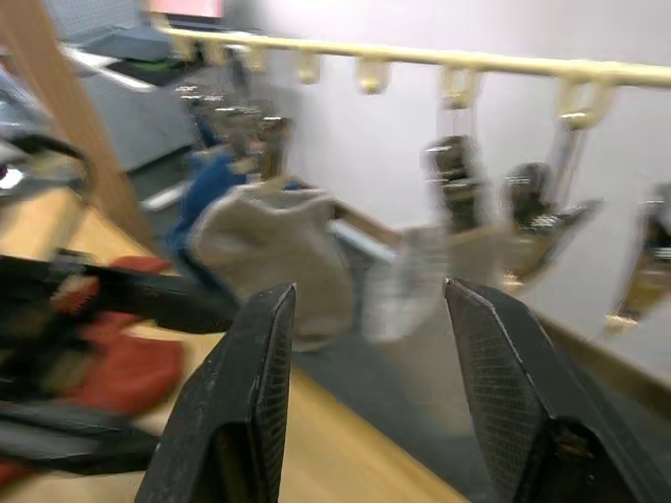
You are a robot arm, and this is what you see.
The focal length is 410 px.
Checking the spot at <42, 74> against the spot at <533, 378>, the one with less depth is the spot at <533, 378>.
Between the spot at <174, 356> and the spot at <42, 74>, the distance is 34.6 cm.
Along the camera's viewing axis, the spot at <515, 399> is 6.6 cm out.
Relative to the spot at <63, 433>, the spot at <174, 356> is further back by 24.3 cm.
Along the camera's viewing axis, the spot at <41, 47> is 43.3 cm out.
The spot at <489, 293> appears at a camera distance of 8.3 cm.
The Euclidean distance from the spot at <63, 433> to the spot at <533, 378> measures 14.1 cm.
